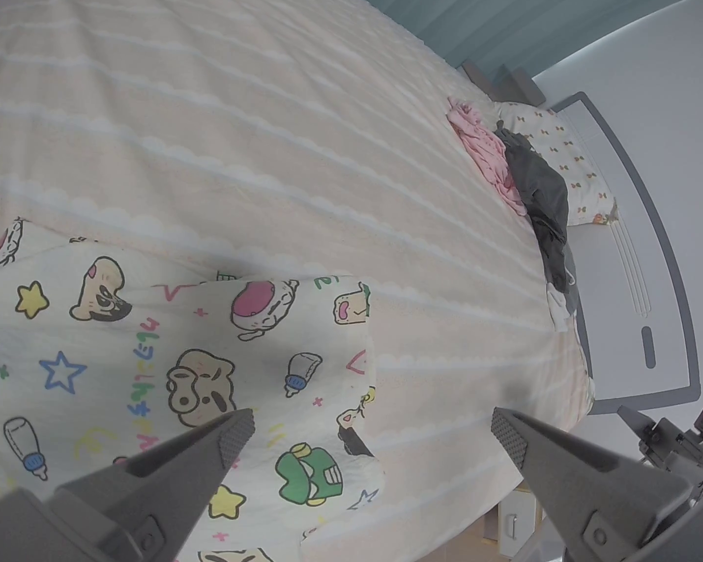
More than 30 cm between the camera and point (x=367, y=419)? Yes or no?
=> no
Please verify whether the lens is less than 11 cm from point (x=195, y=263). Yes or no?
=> no
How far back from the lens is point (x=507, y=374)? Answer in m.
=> I'd say 0.374 m.
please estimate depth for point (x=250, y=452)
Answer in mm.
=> That's 130 mm.
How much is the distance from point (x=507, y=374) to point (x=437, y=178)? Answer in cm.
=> approx 36.5 cm
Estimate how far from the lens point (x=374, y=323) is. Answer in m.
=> The camera is 0.253 m from point (x=374, y=323).
